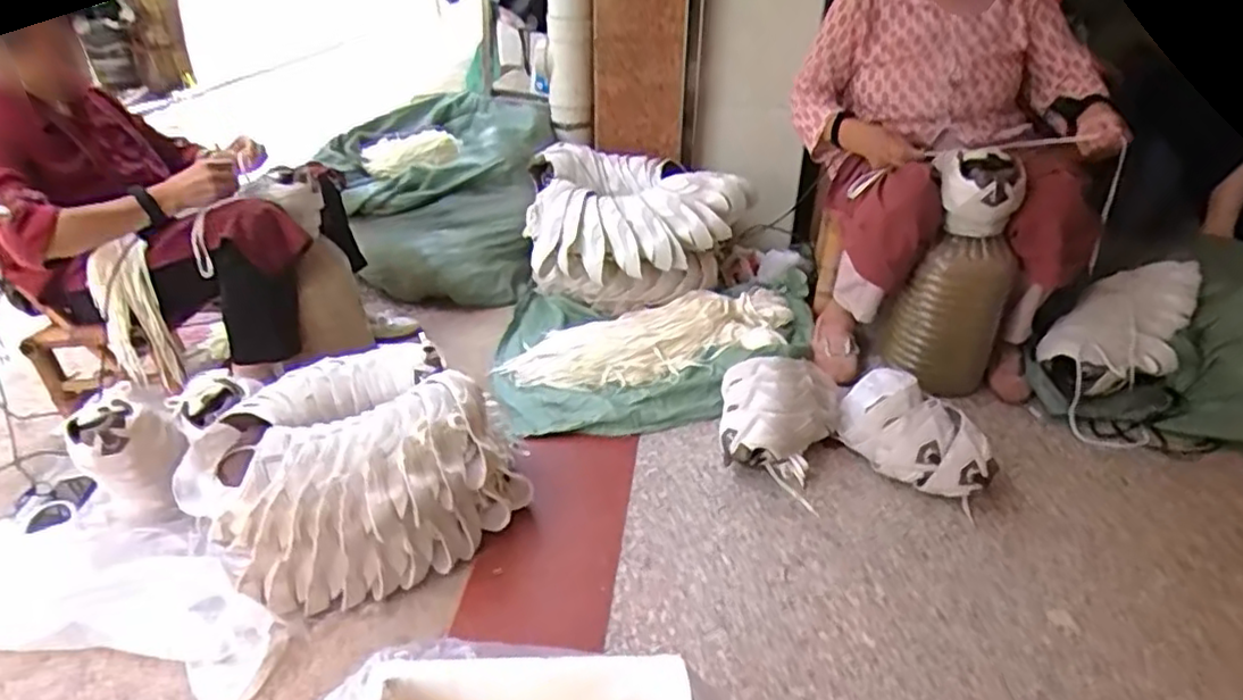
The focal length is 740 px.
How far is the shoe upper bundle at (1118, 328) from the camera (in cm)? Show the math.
Edges: (1035, 357), (1197, 306)
Actual span ≈ 32.5 cm
Apparent span = √((1197 - 1035)² + (357 - 306)²) = 170 px
Distance from the camera = focal length × actual span / apparent span = 740 × 32.5 / 170 = 141.5 cm
